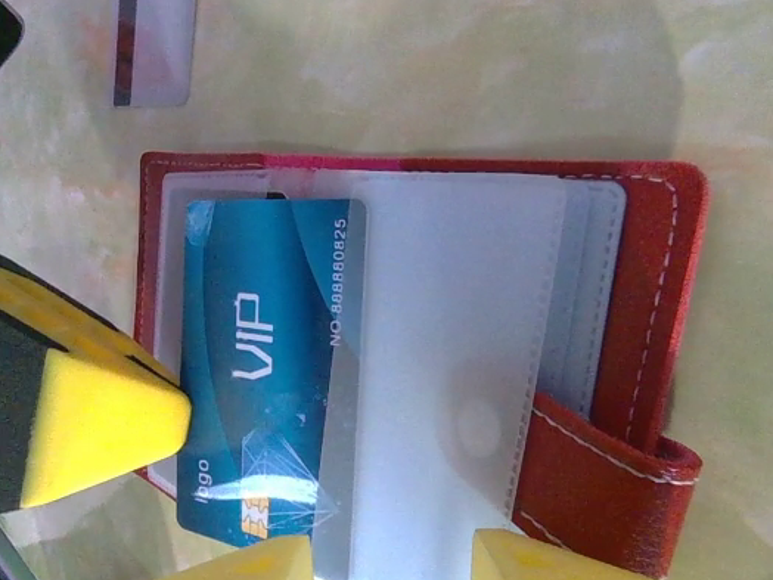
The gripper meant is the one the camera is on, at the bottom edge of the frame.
<question>How far is the open red wallet at x=643, y=350 from the end of the gripper fingers?
[A] 1 inch
[B] 2 inches</question>
<answer>B</answer>
<question>The teal VIP card at x=267, y=363: offset from the fingertips, in the hand frame?
[A] left: 1 inch, up: 0 inches and forward: 2 inches
[B] right: 1 inch, up: 0 inches and forward: 2 inches</question>
<answer>A</answer>
<question>distance gripper fingertips→the striped grey card at x=158, y=46?
[A] 12 inches
[B] 21 inches
[C] 4 inches
[D] 7 inches</question>
<answer>D</answer>
